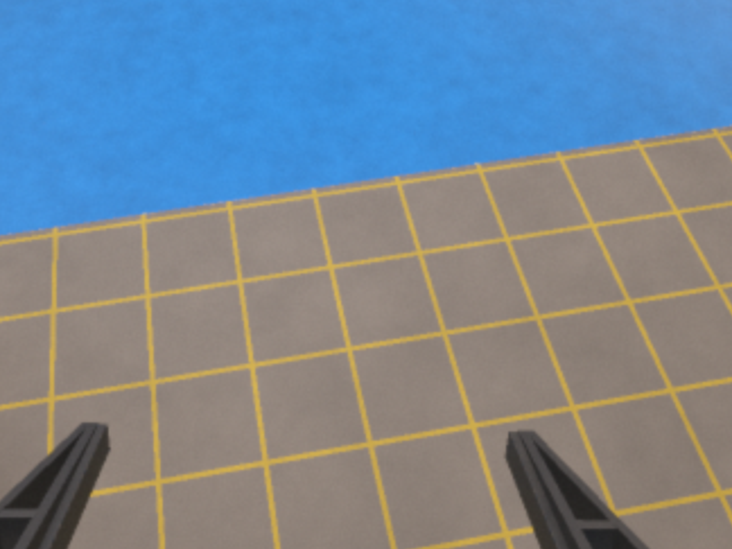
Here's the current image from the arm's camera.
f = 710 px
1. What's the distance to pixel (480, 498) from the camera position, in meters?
About 0.374m.
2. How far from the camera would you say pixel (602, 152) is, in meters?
About 0.500m.
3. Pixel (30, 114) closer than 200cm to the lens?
Yep.
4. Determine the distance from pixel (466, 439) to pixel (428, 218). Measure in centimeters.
About 14.7cm.
